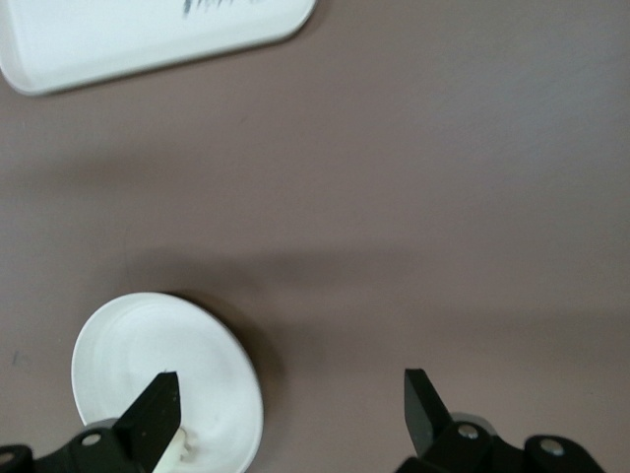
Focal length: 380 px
the plate at <157, 364> sideways distance from gripper: left 5.5 inches
depth to the plate at <157, 364>: 14.2 inches
